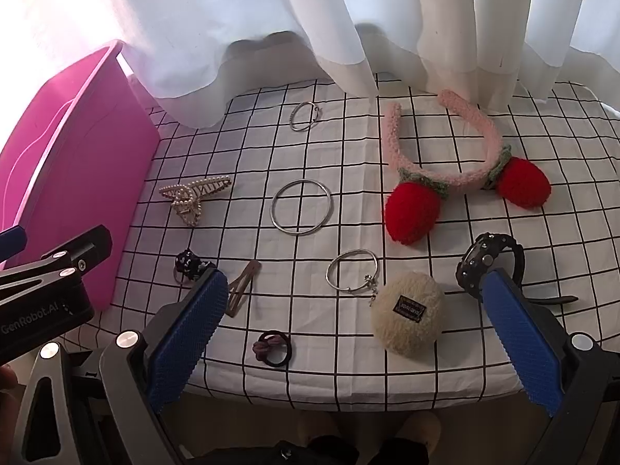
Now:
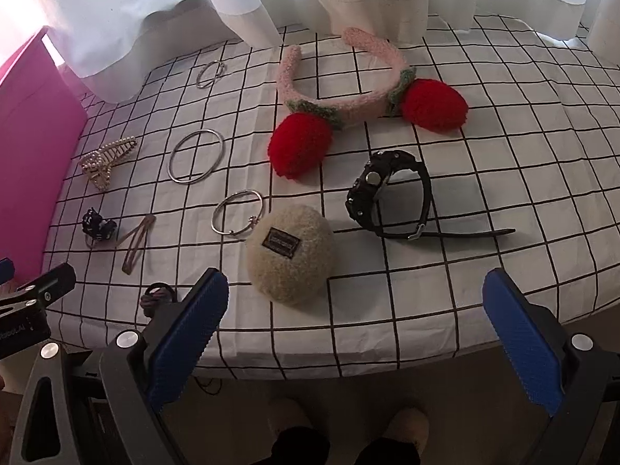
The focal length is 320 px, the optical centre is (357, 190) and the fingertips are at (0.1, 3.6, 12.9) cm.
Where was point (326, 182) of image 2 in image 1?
[433, 248]
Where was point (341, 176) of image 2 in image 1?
[445, 243]
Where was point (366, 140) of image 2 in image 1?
[465, 211]
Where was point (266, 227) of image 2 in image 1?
[395, 294]
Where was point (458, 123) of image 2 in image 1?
[541, 202]
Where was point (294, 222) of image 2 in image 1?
[420, 291]
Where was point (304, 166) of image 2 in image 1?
[419, 235]
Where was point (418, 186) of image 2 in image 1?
[509, 259]
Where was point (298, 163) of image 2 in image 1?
[416, 233]
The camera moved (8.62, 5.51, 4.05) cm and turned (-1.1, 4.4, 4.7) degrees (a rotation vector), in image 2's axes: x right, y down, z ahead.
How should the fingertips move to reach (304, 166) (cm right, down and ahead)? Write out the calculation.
In image 1: (419, 235)
Lens distortion: small
With the camera's turn undone = (419, 235) rotated by (1.1, -4.4, -4.7) degrees = (397, 224)
Disparity in x = 397 - 304 = 93 px
Pixels from centre = 397 - 357 = 40 px
Depth = (focal length · move right - pixels from centre · move ahead) / disparity = (320 · 8.62 - 40 · 4.05) / 93 = (2758.4 - 162) / 93 = 2596.4 / 93 = 27.9 cm
Right of the camera = (x - centre x) · depth / focal length = (304 - 357) · 27.9 / 320 = -4.6 cm
Down from the camera = (y - centre y) · depth / focal length = (166 - 190) · 27.9 / 320 = -2.1 cm
Offset = (right, down, depth) - fingertips = (-4.6, -2.1, 27.9) - (0.1, 3.6, 12.9) = (-4.7, -5.7, 15.0) cm
Would closing now pinch that exact spot? no
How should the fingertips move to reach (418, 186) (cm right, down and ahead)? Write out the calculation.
In image 1: (509, 259)
Lens distortion: too large to triangulate
Estimated depth ≈ 27.8 cm
Right of the camera = (x - centre x) · depth / focal length = (418 - 357) · 27.8 / 320 = 5.3 cm
Down from the camera = (y - centre y) · depth / focal length = (186 - 190) · 27.8 / 320 = -0.3 cm
Offset = (right, down, depth) - fingertips = (5.3, -0.3, 27.8) - (0.1, 3.6, 12.9) = (5.2, -3.9, 14.9) cm
Would closing now pinch that exact spot? no
